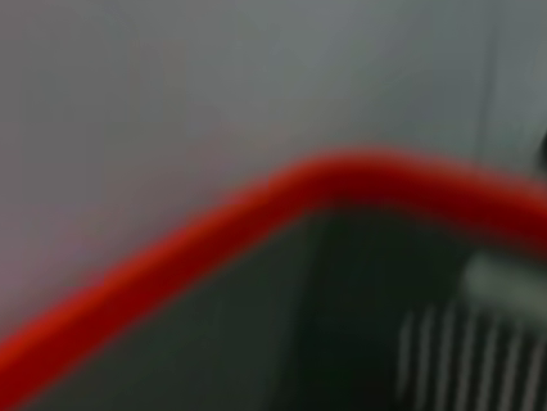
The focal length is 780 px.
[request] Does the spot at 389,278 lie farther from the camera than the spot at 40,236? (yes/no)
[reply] yes
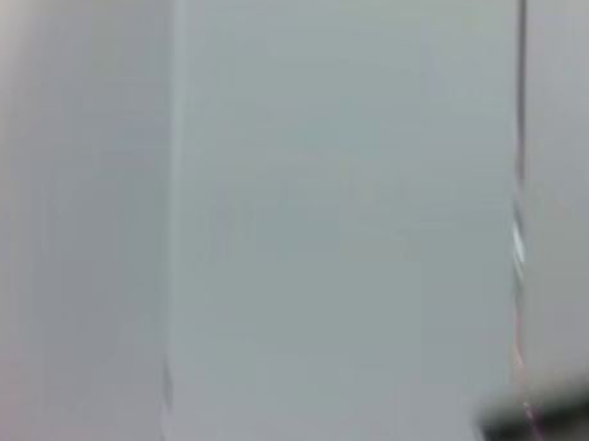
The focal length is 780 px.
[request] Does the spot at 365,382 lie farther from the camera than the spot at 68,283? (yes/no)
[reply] yes
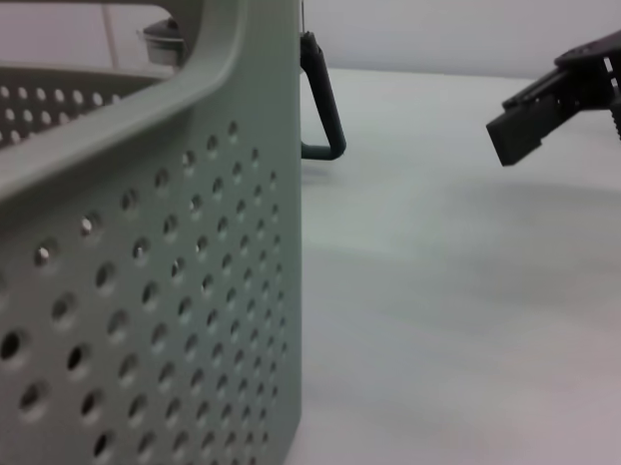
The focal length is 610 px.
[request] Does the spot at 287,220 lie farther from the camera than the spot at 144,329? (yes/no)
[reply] yes
